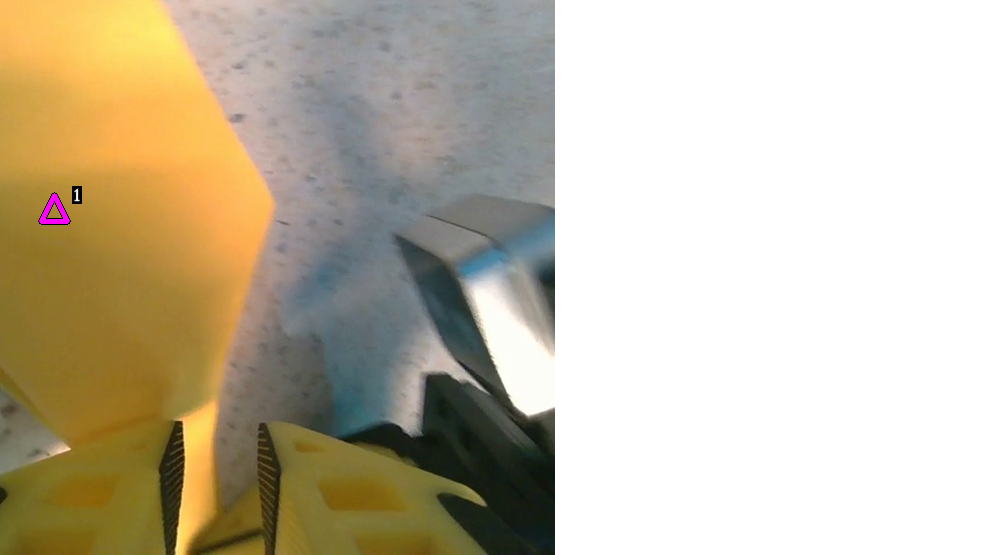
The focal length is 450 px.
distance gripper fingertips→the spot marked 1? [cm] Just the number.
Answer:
5.6
